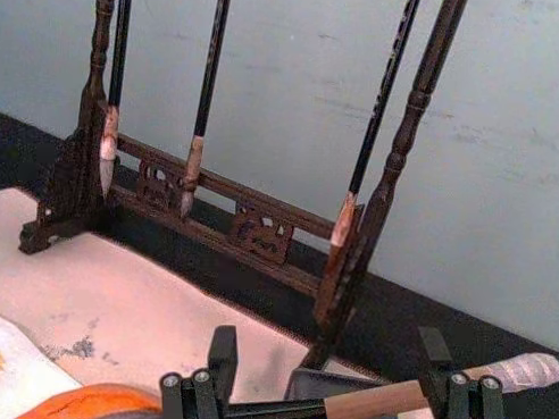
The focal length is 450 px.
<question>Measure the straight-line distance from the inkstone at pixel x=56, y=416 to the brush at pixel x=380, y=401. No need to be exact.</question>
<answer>0.16m</answer>
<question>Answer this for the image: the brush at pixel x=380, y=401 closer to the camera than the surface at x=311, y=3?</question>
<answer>Yes</answer>
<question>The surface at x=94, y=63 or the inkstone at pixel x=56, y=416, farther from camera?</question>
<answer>The surface at x=94, y=63</answer>
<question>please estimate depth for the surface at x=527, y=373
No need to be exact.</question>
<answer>0.21m</answer>
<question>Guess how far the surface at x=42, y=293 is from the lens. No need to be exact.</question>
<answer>0.34m</answer>
